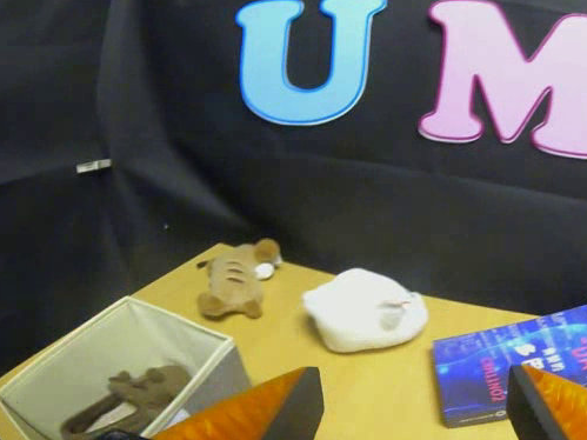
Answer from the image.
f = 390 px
How much further away from here is the surface at (384, 259) than the surface at (467, 100)? Report lengths in cm. No need to be exact.
=> 20cm.
Estimate the camera's range to the surface at (371, 308). Report lengths in cm. No need to be exact.
=> 53cm.
How far is the surface at (386, 28) from the surface at (384, 259)? Report lengths in cm. No need to be exact.
=> 55cm.
